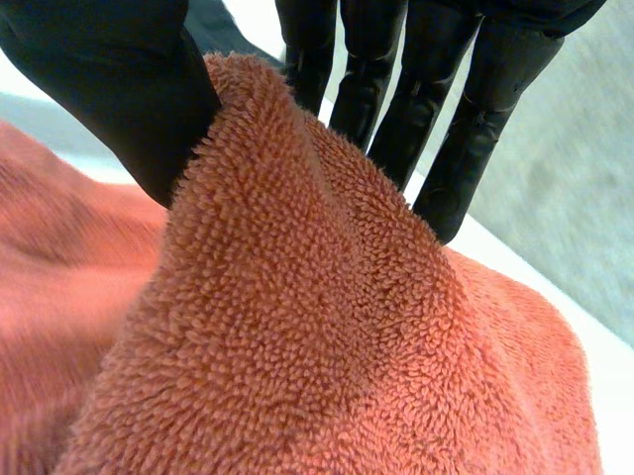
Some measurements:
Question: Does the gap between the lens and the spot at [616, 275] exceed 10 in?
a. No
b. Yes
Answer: b

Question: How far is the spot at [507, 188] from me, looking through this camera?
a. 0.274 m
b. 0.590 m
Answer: b

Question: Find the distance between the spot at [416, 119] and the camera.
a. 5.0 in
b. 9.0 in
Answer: a

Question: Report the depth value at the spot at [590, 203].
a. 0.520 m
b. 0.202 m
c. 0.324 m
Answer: a

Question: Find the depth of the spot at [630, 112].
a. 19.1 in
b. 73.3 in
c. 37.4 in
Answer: a

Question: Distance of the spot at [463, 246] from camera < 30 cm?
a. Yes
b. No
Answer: b

